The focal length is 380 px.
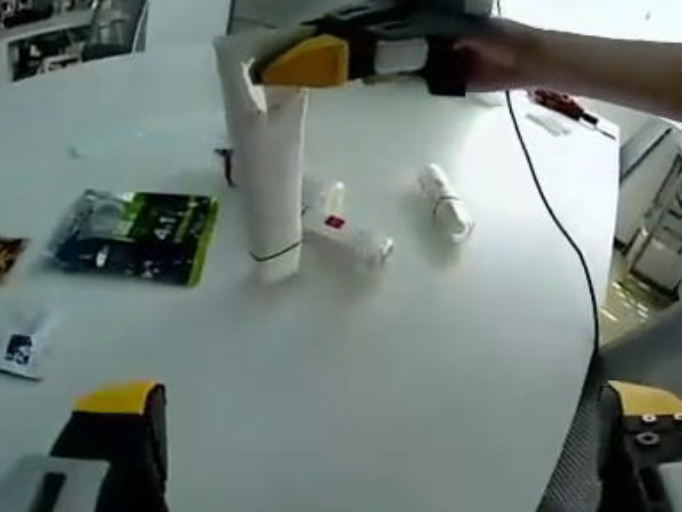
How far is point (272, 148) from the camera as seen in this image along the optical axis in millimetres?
215

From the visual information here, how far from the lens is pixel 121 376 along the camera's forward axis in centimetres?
20.5

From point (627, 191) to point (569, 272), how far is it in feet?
6.996

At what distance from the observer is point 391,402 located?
227mm

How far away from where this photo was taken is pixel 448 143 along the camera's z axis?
23.43 inches

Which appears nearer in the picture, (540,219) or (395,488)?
(395,488)

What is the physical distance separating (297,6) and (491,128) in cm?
282.7

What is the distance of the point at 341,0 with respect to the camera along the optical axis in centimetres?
246.0

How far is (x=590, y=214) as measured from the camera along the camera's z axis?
490 mm

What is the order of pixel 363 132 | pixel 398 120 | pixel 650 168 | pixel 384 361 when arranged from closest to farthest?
pixel 384 361
pixel 363 132
pixel 398 120
pixel 650 168

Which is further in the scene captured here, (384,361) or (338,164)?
(338,164)

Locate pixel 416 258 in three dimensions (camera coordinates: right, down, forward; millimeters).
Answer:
(70, 3, 345)

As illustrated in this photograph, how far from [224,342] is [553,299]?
0.979 feet

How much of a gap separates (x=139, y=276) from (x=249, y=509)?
0.192 m

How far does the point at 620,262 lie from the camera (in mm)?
1848

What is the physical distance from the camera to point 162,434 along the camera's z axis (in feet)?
0.300

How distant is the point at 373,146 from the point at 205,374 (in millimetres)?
410

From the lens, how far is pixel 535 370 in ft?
0.843

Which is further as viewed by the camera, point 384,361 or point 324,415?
point 384,361

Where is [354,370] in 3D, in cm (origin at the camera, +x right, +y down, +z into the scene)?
(0.8, 7.7, 24.4)

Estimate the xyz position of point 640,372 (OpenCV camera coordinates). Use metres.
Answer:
(0.233, 0.102, 0.218)

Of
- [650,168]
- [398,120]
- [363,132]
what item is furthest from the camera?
[650,168]

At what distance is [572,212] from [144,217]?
21.94 inches
